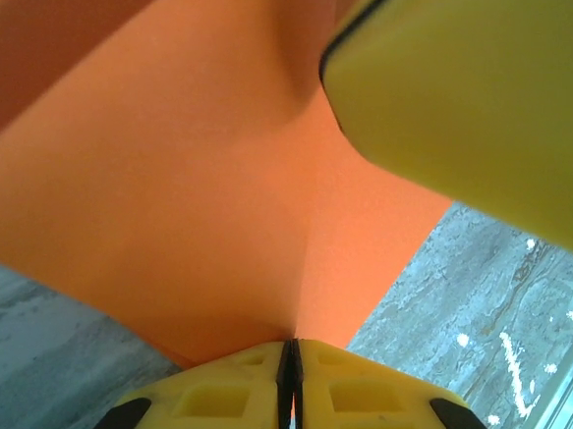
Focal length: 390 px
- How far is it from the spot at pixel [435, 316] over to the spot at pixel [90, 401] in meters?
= 0.104
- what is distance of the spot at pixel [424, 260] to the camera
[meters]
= 0.119
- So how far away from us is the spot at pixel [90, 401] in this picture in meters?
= 0.069
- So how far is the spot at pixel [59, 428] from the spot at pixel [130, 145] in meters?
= 0.051
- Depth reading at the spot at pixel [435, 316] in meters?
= 0.128
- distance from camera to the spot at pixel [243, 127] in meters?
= 0.077
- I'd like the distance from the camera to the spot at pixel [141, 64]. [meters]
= 0.064
